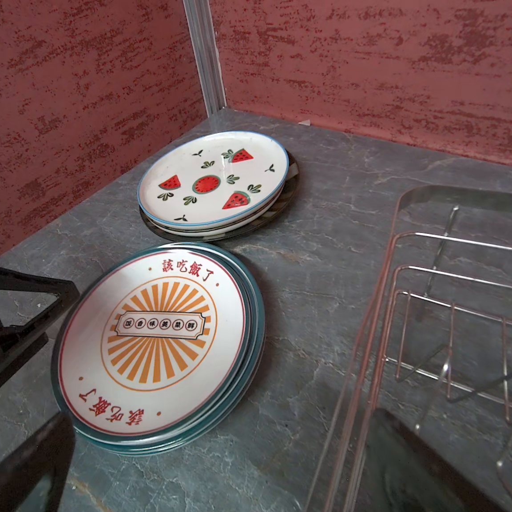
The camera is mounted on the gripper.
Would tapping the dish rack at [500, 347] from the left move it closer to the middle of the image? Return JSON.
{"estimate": "no"}
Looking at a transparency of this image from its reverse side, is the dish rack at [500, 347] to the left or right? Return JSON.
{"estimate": "left"}
